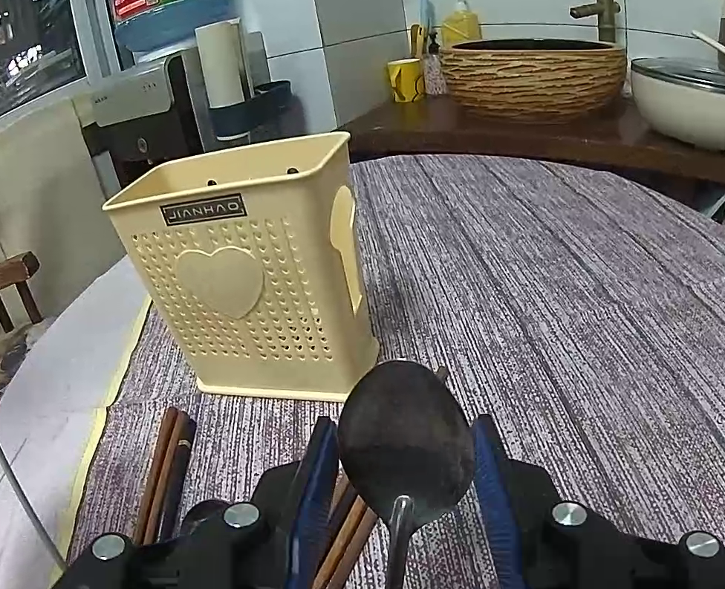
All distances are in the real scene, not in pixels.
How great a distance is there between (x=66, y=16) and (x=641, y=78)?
1249mm

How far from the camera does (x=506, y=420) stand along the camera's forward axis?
0.25 metres

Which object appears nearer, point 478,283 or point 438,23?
point 478,283

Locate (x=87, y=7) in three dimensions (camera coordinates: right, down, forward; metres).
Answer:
(-0.690, -0.703, 0.802)

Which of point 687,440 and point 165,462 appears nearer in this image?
point 687,440

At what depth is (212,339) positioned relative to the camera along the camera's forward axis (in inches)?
11.23

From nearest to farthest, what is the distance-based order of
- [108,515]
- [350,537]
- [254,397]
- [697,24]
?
[350,537]
[108,515]
[254,397]
[697,24]

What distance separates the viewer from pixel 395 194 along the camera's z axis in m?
0.55

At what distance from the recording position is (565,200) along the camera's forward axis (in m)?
0.47

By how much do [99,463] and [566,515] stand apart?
0.31m

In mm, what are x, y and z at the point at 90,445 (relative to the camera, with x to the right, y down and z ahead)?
(-208, 110, 287)

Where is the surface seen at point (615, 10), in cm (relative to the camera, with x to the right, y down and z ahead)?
(54.5, -64.7, 76.1)

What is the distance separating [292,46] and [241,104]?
0.690 feet

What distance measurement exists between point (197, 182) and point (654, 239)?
404 millimetres

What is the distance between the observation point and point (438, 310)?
349 mm

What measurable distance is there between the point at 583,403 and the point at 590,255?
17.6 cm

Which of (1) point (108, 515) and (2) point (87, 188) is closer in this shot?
(1) point (108, 515)

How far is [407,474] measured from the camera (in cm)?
11.3

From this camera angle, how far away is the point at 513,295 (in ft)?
1.13

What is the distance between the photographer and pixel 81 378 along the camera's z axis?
1.163 feet

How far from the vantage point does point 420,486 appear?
4.42 inches

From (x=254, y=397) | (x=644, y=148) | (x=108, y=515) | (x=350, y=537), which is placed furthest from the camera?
(x=644, y=148)

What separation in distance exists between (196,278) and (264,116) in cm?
68.7
